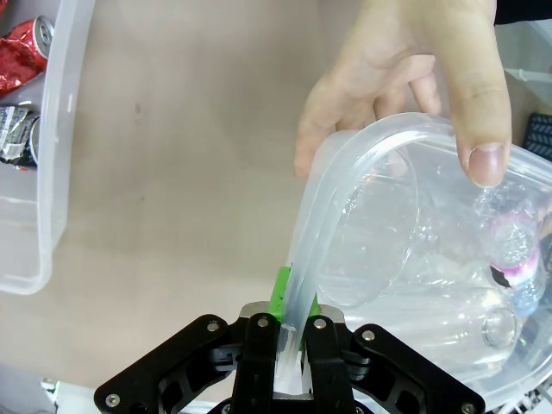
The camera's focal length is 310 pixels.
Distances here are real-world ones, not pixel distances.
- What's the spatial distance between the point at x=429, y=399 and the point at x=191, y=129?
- Around 29.6 centimetres.
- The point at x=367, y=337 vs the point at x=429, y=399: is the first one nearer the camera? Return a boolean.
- false
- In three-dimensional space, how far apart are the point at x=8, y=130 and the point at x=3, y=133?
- Close to 0.5 centimetres.
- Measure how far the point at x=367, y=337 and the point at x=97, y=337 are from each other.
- About 34.6 centimetres apart.
